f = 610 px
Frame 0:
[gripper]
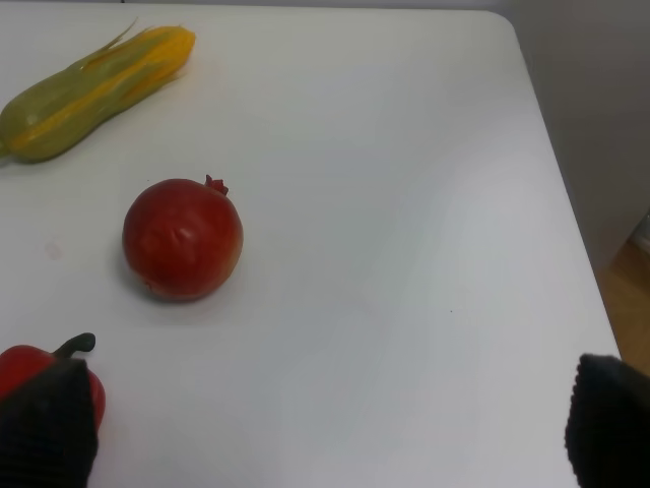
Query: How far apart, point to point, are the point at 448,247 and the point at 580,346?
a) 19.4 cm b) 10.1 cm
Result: b)
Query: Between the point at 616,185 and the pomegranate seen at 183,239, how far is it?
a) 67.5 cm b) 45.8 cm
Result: a)
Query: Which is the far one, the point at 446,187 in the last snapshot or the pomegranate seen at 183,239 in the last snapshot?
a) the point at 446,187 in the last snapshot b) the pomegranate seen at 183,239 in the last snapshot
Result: a)
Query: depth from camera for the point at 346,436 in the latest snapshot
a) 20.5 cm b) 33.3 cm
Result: b)
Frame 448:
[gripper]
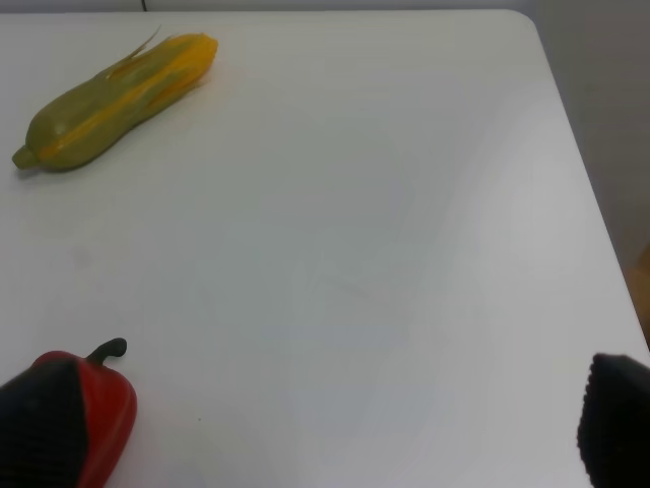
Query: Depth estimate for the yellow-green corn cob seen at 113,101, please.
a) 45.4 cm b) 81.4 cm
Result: a)
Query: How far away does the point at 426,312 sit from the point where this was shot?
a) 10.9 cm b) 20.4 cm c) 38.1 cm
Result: c)
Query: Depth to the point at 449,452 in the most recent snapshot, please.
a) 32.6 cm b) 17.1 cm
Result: a)
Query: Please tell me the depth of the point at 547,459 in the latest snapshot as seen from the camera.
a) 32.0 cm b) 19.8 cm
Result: a)
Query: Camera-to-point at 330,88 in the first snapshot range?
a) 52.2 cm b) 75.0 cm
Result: a)
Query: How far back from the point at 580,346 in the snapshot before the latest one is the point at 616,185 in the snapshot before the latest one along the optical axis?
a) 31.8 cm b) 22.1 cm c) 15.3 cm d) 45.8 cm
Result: d)
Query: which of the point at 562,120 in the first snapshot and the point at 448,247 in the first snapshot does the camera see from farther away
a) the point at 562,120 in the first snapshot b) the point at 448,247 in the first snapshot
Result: a)
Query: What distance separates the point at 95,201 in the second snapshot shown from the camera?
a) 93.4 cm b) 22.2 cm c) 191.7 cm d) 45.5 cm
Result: d)
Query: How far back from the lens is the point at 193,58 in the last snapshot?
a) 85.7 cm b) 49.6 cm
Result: b)
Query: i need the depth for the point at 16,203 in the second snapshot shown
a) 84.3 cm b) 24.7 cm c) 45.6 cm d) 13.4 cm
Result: c)
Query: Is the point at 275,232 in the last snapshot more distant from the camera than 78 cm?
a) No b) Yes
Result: a)
